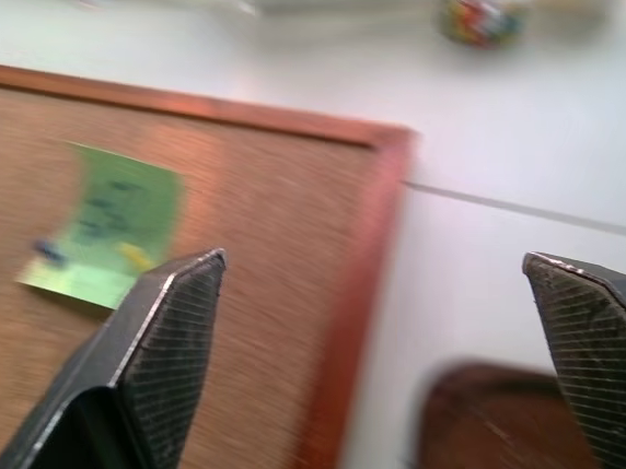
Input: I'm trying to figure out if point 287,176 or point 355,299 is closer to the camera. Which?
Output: point 355,299
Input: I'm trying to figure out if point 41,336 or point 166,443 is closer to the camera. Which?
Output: point 166,443
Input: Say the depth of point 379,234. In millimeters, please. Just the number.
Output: 201
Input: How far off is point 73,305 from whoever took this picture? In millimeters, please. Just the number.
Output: 184
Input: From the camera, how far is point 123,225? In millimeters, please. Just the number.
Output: 210
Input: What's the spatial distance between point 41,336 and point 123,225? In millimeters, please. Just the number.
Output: 61
